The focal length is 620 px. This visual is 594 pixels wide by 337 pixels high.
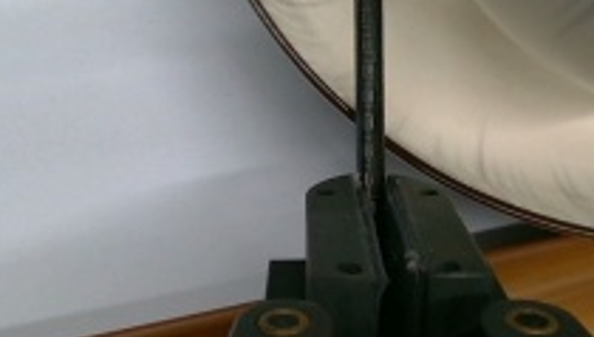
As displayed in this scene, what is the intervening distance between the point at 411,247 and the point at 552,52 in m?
0.05

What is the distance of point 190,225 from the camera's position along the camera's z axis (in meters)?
0.13

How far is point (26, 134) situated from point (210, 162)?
0.04 meters

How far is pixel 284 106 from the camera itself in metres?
0.14

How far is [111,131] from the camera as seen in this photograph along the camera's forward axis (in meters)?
0.13

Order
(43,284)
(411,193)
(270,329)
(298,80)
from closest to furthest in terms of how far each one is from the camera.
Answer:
(270,329), (411,193), (43,284), (298,80)

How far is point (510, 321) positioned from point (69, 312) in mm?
88

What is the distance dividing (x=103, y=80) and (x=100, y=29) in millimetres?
12

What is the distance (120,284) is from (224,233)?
0.077 ft

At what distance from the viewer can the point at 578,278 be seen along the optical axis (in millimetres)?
134

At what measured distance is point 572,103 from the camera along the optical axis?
147 mm

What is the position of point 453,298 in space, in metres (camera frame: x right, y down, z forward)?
(0.019, 0.016, 0.074)

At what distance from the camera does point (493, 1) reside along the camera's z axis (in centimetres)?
11.4

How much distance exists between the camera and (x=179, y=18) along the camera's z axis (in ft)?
0.47

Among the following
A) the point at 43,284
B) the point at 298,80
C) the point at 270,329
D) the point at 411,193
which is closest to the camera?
the point at 270,329

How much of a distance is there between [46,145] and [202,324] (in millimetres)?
51

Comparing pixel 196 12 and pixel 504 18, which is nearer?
pixel 504 18

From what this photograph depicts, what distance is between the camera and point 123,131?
134 mm

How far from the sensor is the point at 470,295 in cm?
7.4

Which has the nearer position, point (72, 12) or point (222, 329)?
point (222, 329)

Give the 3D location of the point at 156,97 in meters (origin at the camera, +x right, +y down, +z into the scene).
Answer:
(-0.030, -0.015, 0.137)

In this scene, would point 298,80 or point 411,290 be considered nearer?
point 411,290

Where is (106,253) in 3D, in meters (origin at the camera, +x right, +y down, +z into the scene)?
(-0.039, 0.017, 0.126)
